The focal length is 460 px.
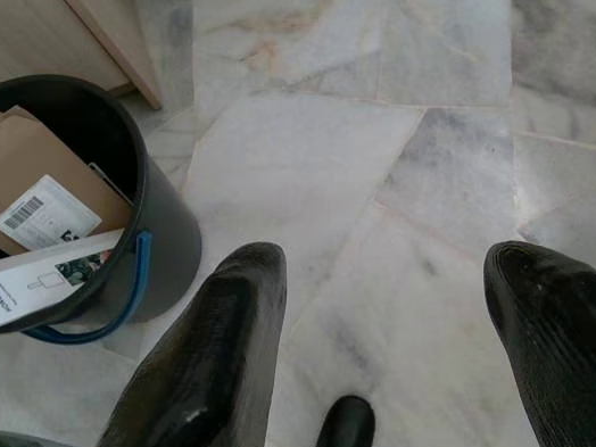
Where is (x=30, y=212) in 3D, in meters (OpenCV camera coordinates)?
(-0.322, -0.014, 0.569)

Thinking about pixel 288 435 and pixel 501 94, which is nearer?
pixel 288 435

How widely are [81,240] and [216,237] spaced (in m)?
0.238

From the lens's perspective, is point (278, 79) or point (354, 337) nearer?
point (354, 337)

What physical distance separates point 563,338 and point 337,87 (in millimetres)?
739

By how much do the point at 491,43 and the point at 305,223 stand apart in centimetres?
42.9

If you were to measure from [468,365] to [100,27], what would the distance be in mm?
701

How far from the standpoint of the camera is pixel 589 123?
2.305ft

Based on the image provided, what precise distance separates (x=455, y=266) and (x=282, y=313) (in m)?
0.623

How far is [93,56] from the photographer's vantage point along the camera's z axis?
0.722 meters

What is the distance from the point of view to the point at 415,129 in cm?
73.0

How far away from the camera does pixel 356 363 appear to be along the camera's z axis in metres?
0.650

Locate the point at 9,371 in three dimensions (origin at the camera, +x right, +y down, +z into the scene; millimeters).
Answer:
(-432, 222, 712)

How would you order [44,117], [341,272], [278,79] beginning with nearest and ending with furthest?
[44,117]
[341,272]
[278,79]

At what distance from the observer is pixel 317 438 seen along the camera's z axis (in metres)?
0.623

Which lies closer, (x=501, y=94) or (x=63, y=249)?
(x=63, y=249)

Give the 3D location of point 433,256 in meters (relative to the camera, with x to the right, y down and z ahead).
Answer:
(0.200, 0.049, 0.677)

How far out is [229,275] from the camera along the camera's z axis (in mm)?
74

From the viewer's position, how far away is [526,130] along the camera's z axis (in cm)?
71.1

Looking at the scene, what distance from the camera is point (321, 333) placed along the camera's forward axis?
2.185ft

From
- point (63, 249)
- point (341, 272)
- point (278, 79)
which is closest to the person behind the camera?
point (63, 249)

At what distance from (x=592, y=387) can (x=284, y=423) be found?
642 mm

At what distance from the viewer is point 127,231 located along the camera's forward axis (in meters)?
0.479
